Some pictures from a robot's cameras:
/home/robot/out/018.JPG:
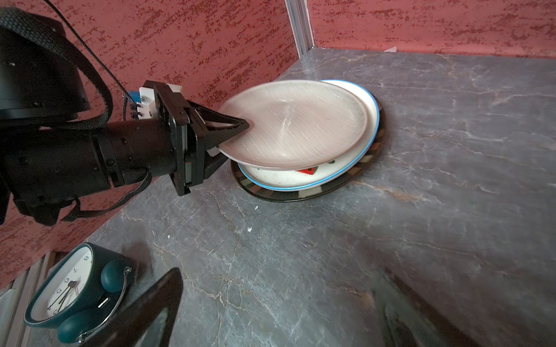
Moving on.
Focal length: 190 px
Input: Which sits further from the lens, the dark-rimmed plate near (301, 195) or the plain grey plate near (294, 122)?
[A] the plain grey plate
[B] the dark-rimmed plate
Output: A
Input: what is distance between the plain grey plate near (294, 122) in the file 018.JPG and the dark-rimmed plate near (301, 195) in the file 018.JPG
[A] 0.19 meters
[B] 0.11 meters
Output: B
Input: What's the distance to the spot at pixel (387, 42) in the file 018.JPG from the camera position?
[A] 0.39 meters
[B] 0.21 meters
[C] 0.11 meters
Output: A
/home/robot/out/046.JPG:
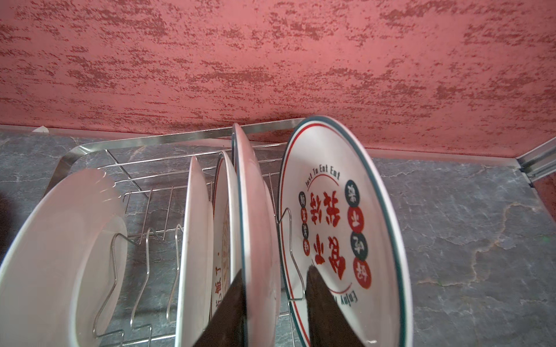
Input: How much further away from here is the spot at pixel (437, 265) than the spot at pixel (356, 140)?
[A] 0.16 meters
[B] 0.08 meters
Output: A
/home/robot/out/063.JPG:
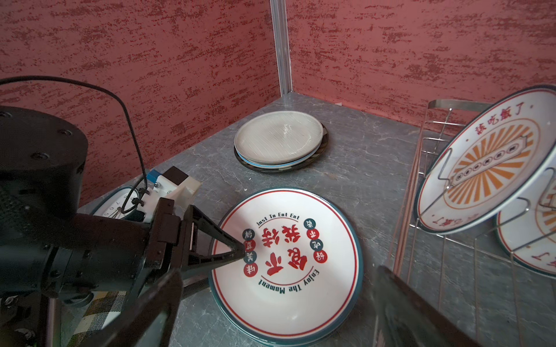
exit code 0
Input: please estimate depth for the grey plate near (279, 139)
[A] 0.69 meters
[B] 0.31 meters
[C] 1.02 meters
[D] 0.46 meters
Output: D
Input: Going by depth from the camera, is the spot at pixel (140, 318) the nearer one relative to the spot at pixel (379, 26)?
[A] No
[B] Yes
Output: B
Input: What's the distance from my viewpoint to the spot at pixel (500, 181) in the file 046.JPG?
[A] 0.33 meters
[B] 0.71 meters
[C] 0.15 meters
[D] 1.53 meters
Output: A
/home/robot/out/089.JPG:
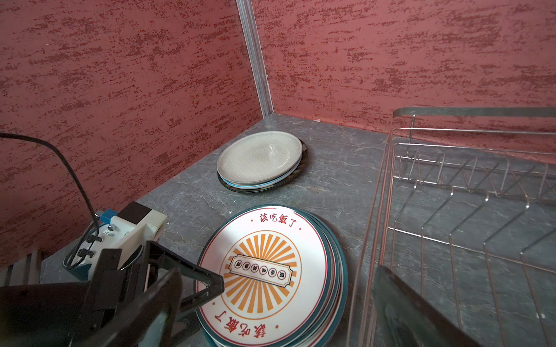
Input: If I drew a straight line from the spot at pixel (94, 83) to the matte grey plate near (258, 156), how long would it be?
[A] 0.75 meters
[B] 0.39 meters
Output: B
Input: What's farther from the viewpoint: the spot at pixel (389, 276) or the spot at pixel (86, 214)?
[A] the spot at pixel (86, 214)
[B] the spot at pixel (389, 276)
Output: A
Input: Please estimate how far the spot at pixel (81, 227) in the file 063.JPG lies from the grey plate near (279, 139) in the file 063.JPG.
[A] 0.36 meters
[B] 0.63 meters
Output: A
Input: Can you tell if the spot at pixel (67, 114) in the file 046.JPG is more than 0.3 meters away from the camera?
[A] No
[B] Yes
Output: B
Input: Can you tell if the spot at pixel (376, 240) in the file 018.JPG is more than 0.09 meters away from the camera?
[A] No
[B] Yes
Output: B
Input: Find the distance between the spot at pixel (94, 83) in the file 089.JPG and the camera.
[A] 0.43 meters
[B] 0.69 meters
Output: A
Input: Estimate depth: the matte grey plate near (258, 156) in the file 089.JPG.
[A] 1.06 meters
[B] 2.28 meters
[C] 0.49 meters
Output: C
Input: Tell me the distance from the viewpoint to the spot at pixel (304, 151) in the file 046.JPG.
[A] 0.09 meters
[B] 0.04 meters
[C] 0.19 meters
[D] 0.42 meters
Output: C
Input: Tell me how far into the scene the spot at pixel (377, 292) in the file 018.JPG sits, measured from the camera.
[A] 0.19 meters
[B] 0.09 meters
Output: B
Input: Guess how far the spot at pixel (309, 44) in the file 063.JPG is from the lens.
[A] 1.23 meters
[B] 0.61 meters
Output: B
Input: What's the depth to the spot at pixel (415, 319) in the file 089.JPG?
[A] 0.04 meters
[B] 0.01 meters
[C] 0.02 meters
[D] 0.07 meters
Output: D
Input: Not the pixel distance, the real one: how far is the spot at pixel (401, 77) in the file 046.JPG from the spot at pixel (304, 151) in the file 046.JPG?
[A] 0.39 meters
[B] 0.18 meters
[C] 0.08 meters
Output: B
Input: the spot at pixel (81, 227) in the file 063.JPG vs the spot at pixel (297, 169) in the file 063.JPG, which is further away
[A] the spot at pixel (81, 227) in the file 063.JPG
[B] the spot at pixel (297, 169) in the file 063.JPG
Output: B
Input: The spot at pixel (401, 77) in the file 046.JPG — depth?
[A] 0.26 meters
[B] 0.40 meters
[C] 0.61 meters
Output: A
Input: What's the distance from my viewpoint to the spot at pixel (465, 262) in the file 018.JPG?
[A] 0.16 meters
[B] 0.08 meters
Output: A
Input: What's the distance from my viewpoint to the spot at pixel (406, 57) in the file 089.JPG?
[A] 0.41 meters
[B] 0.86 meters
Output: A
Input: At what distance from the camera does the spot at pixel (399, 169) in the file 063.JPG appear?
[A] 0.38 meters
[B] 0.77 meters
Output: A
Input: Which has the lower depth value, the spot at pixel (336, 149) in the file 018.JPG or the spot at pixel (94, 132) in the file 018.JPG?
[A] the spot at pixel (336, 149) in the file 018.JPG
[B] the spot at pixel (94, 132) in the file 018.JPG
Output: B
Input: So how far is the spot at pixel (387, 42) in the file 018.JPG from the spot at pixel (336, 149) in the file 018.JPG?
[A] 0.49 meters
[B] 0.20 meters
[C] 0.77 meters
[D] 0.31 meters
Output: D
